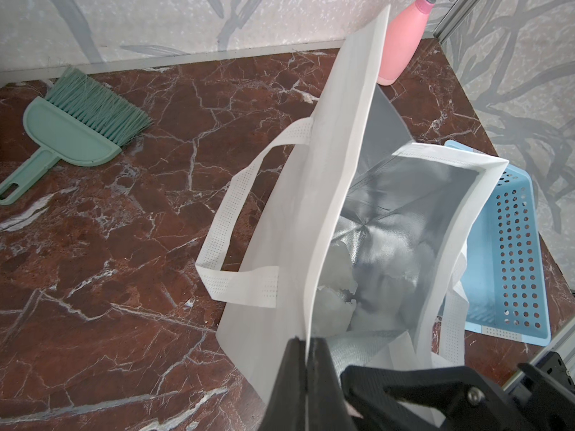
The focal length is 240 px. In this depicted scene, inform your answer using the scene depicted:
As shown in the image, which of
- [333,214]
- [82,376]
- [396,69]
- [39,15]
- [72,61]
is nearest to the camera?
[333,214]

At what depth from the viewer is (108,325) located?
1.050ft

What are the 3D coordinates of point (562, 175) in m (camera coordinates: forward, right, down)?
(0.509, 0.643, -0.089)

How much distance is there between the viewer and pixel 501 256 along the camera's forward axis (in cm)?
45.4

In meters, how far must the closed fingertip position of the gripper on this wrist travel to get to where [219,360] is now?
0.289

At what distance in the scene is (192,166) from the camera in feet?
1.288

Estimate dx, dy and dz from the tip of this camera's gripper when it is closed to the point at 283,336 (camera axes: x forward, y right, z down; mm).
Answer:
(30, -10, 8)

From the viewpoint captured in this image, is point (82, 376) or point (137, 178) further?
point (137, 178)

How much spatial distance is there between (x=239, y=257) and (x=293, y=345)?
293mm

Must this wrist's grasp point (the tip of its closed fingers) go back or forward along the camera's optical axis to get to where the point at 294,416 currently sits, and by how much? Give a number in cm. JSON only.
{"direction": "back", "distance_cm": 3.3}

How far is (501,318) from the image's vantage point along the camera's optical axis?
426mm

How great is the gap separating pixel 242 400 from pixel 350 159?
1.142ft

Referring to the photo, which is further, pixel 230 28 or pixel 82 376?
pixel 230 28

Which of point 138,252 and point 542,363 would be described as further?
point 542,363

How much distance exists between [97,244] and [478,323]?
629mm

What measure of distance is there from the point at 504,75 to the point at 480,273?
47.6 cm

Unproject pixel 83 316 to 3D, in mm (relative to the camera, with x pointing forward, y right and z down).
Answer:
(318, -247, 116)

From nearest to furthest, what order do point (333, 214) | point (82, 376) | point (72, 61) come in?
point (333, 214)
point (82, 376)
point (72, 61)

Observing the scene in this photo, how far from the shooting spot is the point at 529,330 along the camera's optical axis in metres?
0.378

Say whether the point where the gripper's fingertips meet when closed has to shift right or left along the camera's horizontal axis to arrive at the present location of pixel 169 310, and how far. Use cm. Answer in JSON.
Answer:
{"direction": "left", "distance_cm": 16.3}

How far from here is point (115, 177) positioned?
0.365 m

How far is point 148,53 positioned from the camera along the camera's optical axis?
17.19 inches

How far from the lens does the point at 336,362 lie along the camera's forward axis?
0.274m

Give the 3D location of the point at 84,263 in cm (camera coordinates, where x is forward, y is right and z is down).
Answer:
(33.2, -25.7, 5.7)

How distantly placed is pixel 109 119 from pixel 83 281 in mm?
215

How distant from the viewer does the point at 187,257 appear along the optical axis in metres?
0.358

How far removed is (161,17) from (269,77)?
0.184m
